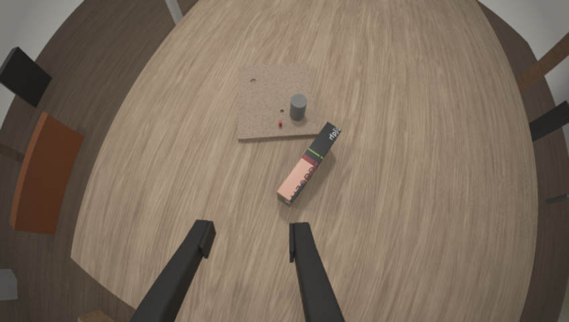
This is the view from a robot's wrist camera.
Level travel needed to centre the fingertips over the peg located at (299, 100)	6.3 inches
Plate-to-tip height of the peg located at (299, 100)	1.5 inches
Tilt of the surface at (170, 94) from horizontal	0°
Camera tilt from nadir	17°
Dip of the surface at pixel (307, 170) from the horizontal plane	0°
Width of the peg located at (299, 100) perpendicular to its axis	0.8 inches
